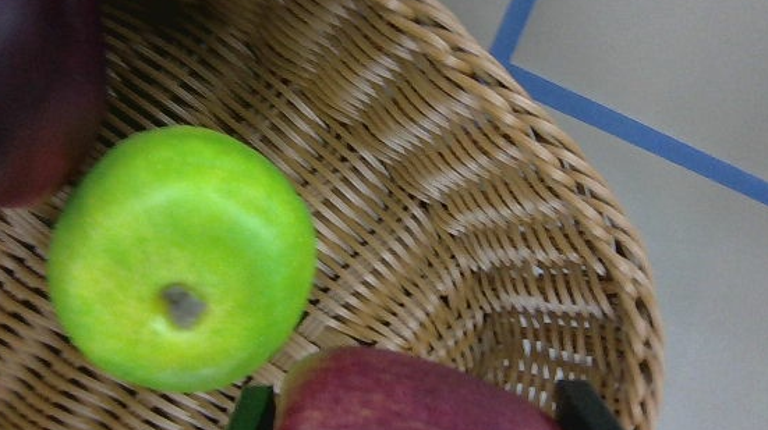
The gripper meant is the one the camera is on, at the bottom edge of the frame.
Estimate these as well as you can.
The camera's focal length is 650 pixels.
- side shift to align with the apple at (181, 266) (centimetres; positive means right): -6.2
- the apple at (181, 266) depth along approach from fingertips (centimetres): 2.0
